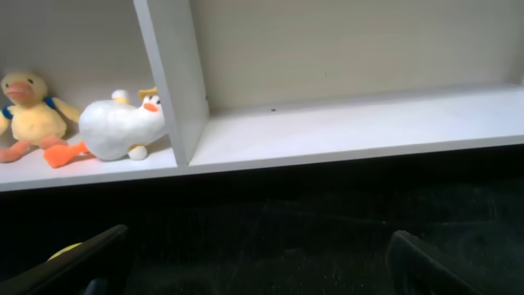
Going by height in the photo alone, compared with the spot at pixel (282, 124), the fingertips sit lower.
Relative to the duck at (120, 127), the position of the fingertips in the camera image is lower.
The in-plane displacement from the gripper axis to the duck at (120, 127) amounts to 17.0 cm to the left and 5.3 cm down.
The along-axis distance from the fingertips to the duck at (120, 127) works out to 21.6 cm.
